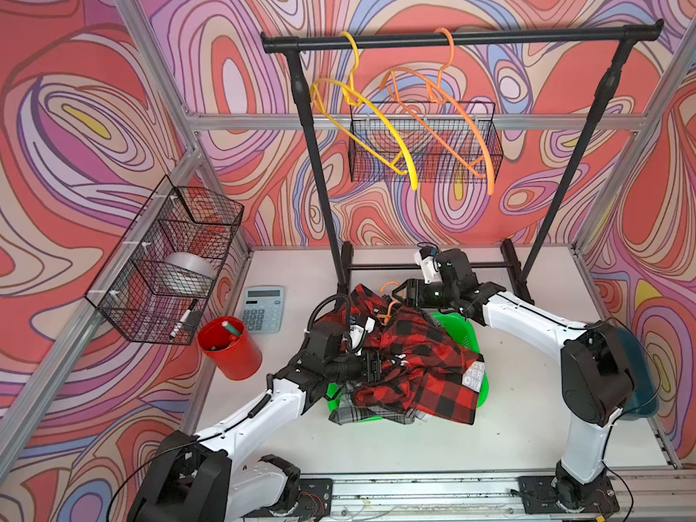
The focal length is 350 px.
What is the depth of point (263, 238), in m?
1.241
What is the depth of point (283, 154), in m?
0.998
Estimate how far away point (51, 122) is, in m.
0.567
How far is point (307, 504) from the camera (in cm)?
73.4
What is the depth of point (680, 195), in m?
0.820
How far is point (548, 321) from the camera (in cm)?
56.2
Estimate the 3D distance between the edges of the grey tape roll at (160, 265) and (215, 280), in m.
0.102
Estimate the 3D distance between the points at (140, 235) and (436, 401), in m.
0.708
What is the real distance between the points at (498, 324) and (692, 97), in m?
0.717
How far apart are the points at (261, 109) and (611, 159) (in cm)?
98.8
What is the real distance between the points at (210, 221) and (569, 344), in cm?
97.3
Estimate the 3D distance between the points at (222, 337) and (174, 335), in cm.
15.3
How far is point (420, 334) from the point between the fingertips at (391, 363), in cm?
9.6
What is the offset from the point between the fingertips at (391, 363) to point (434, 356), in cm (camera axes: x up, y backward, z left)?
2.7, 4.0, -9.6
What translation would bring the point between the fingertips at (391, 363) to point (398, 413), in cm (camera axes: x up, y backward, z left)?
-8.5, 8.5, -1.5
